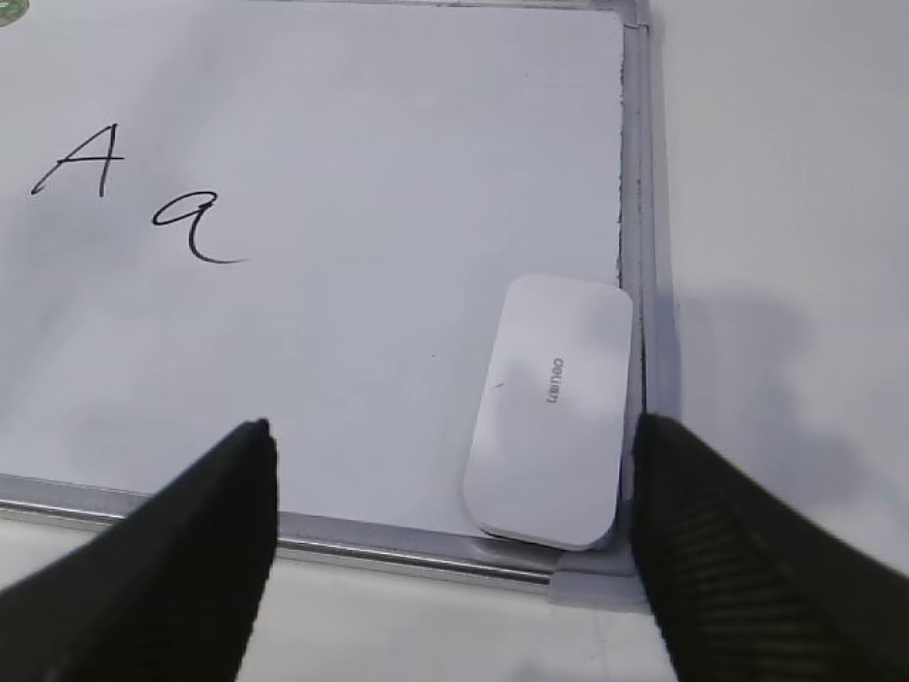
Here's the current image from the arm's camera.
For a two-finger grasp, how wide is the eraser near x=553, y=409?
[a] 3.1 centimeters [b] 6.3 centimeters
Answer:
[b] 6.3 centimeters
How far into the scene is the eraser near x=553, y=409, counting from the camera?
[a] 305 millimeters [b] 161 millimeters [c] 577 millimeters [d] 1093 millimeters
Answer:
[a] 305 millimeters
